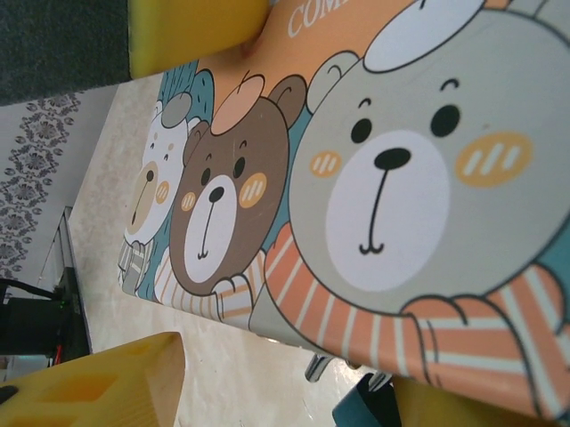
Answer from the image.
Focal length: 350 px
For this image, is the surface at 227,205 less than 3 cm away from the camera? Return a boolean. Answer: false
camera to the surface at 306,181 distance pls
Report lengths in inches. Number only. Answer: 2.4
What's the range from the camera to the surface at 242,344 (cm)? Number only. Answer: 17.8
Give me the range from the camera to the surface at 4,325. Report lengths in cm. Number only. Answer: 36.5
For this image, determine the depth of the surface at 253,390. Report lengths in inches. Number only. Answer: 6.5
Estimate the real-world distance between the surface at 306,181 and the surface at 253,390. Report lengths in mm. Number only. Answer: 136
